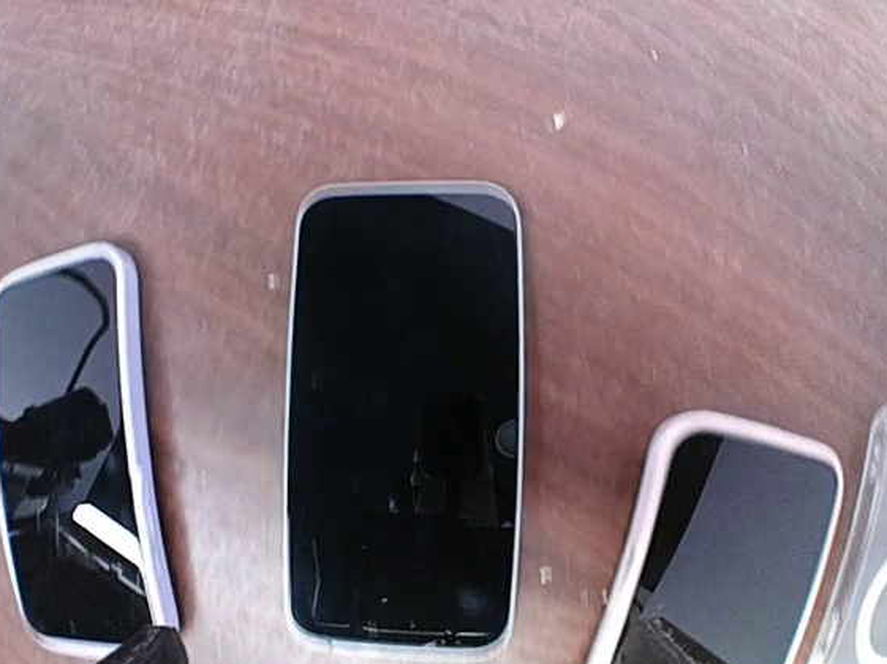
Question: Across and up/down, how far is the phone at (407, 320) from where the TCP is pointing? Answer in a sentence.
Answer: Lining up the fingers on the phone at (407, 320) means moving them 2 mm to the right and 38 mm up.

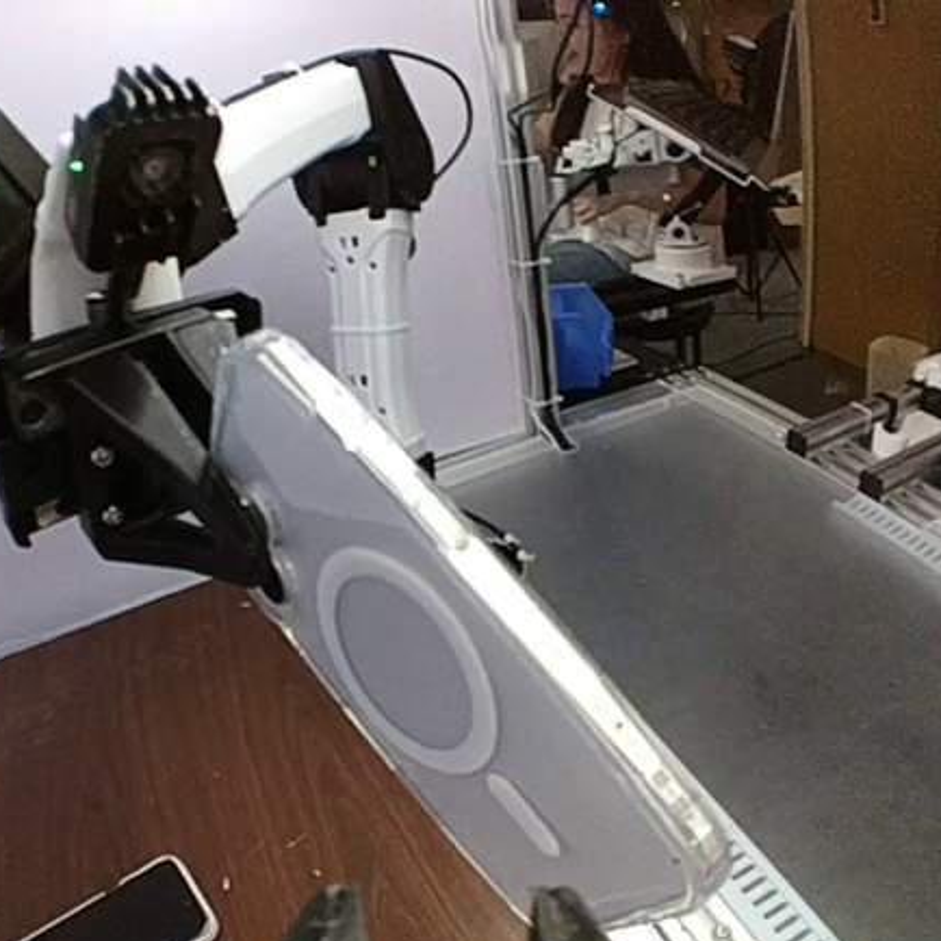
Question: Across and up/down, how far is the phone at (148, 922) from where the TCP is pointing? Answer in a sentence.
Answer: Lining up the fingers on the phone at (148, 922) means moving them 194 mm to the left and 307 mm down.

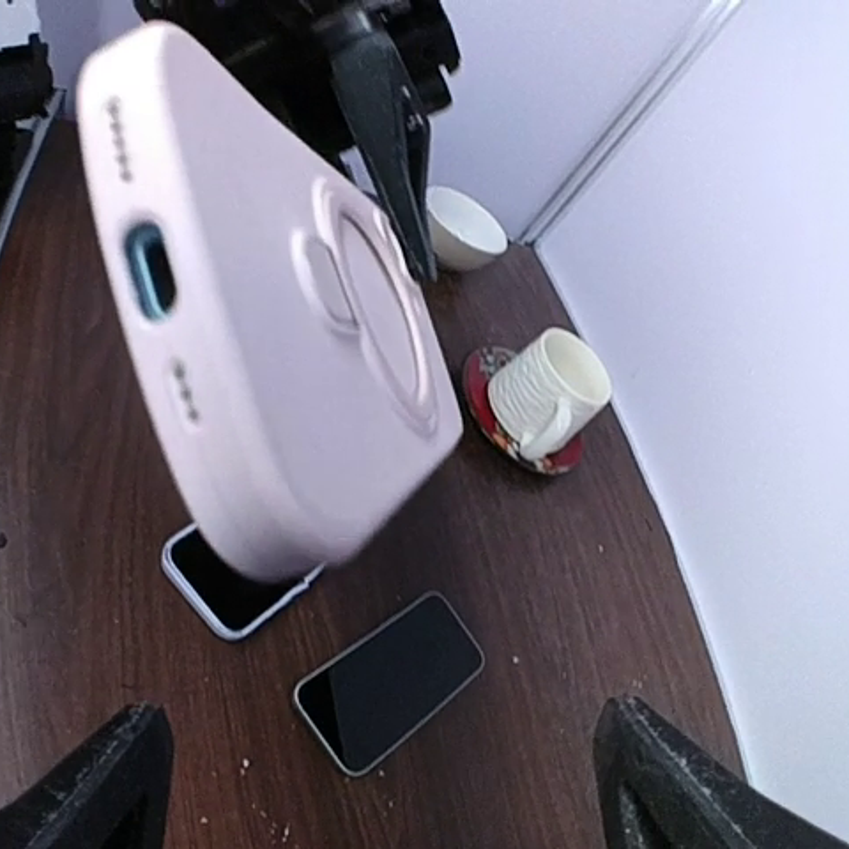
Question: Across and up/down, how far is the pink case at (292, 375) from where the TCP is pointing? Answer in a sentence.
Answer: Lining up the fingers on the pink case means moving them 11 mm to the left and 64 mm up.

